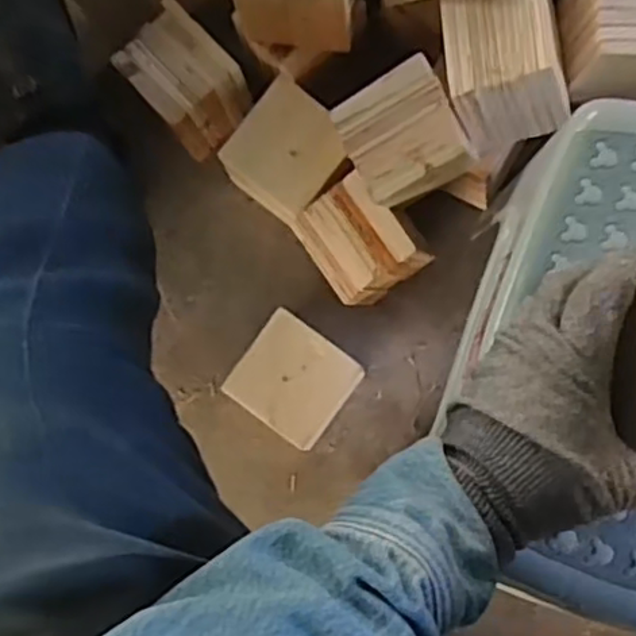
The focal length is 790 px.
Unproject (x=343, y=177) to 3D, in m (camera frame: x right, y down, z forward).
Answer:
(0.024, -0.122, 0.732)

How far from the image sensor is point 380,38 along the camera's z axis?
2.540 feet

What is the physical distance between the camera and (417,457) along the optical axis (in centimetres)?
37.9

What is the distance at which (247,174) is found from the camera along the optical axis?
0.782 metres

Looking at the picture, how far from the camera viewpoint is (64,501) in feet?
1.095

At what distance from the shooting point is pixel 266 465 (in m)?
0.782

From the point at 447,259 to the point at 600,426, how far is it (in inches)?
17.42

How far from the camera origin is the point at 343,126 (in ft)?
2.175

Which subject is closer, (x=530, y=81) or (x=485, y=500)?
(x=485, y=500)

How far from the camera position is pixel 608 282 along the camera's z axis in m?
0.386

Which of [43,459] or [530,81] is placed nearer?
[43,459]

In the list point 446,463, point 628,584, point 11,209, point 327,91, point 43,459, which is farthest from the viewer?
point 327,91

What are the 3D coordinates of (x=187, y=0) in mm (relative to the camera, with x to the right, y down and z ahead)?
(-124, -299, 811)

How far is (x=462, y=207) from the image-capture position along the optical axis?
0.805m

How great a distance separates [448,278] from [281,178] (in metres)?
0.196

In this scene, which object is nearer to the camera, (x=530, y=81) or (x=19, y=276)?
(x=19, y=276)

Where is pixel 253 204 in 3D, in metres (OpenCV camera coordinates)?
(-0.066, -0.113, 0.843)

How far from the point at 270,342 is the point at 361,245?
118 millimetres

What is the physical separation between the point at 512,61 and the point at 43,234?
1.195 feet

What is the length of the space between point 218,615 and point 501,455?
0.522 feet

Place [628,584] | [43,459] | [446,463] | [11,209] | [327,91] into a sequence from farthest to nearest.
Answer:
[327,91] > [11,209] > [628,584] > [446,463] > [43,459]

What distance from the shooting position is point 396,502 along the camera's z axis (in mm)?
360

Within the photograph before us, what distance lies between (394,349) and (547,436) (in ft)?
1.417
